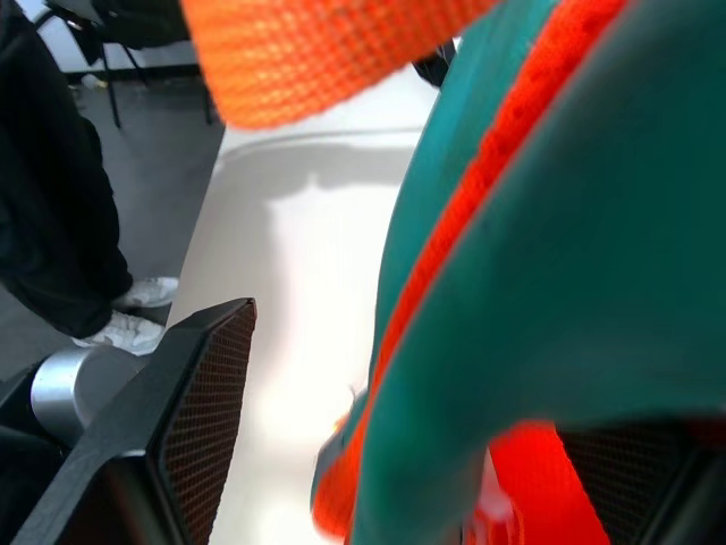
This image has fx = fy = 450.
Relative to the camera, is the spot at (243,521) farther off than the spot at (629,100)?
yes
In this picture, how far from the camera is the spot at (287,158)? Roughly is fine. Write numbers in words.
forty-one centimetres
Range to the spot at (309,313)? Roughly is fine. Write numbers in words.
twenty-eight centimetres
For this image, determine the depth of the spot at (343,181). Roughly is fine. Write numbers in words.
thirty-eight centimetres
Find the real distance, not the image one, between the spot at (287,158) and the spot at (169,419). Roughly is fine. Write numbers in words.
thirty-seven centimetres
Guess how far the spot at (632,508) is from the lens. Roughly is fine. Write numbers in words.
six centimetres
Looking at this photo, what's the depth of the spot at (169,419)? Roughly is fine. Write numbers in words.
six centimetres
